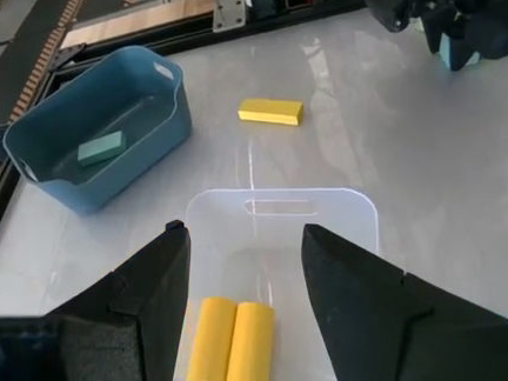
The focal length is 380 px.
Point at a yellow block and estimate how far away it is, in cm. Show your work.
Position in the image: (260, 109)
Edge pixels: (240, 107), (300, 114)
Size in pixels = √((300 − 240)² + (114 − 107)²) = 60 px
Actual size ≈ 7.3 cm
Distance from the camera = focal length × actual size / size in pixels = 380 × 7.3 / 60 = 46.2 cm
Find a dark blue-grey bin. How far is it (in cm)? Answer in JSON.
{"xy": [124, 98], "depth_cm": 52.8}
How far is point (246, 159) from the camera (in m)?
0.425
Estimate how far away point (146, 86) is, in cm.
52.2
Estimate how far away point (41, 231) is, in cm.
44.9
